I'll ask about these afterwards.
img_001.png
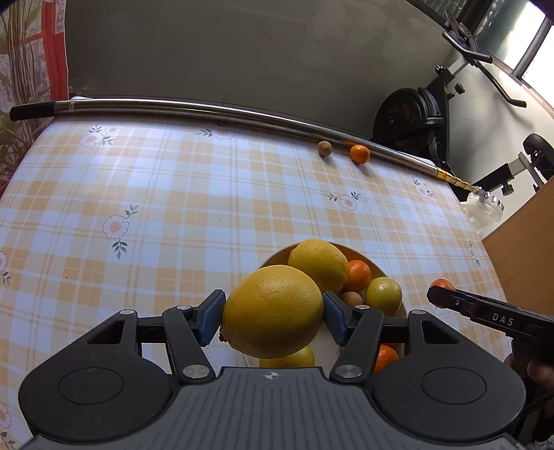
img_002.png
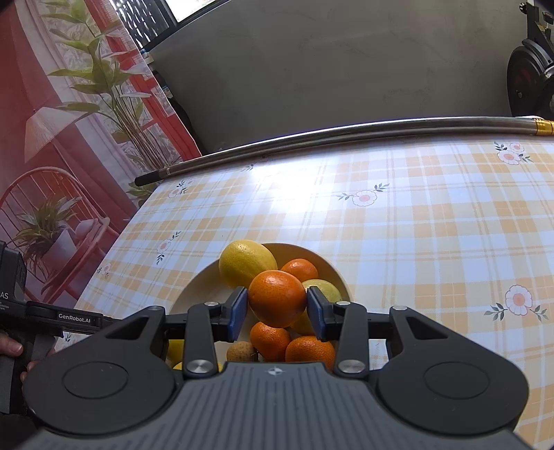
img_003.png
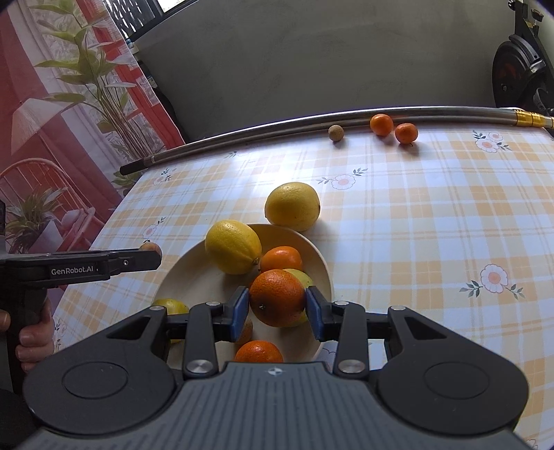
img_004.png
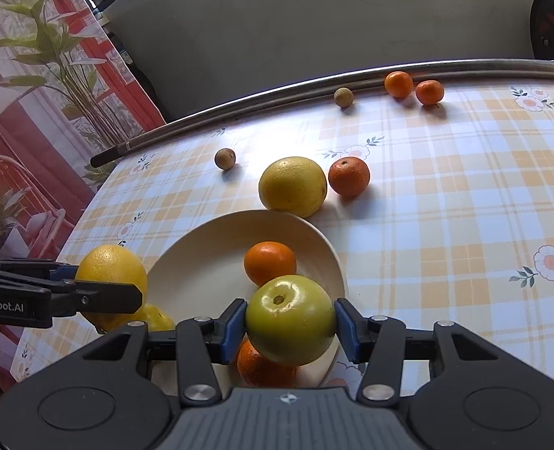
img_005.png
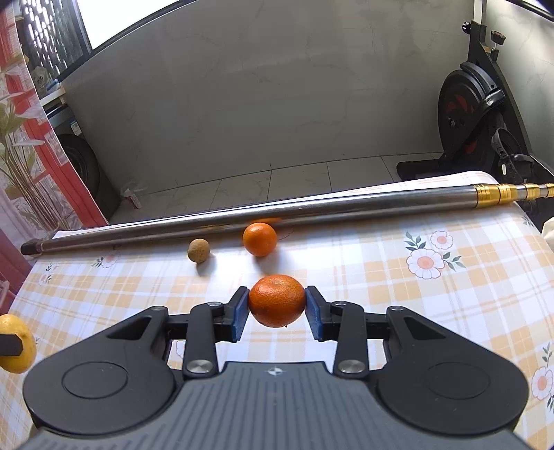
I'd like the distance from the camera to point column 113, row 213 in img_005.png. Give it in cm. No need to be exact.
148 centimeters
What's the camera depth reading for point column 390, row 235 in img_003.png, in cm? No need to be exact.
25 centimeters
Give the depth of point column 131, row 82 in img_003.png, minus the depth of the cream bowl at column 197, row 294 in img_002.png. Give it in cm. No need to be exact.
51 centimeters
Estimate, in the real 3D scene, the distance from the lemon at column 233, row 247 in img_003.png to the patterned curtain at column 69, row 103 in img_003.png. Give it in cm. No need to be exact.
88 centimeters
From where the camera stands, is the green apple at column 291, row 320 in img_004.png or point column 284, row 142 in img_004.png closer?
the green apple at column 291, row 320 in img_004.png
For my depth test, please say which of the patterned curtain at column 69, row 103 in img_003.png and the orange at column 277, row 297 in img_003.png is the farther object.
the patterned curtain
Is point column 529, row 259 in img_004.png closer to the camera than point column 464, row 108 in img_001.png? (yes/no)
yes
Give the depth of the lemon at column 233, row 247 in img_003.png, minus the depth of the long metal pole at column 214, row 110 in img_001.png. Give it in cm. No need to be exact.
-15 centimeters
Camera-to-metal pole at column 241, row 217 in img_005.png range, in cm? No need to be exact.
31 centimeters
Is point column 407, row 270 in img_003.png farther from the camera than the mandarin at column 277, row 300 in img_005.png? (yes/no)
yes
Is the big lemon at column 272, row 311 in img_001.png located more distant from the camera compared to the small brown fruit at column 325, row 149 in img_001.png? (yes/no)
no
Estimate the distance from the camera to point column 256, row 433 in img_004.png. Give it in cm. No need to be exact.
5 centimeters
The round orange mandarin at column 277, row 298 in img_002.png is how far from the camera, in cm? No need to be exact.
13 centimeters
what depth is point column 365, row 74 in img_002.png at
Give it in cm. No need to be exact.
111 centimeters
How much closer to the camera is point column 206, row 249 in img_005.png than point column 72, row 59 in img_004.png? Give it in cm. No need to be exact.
40 centimeters
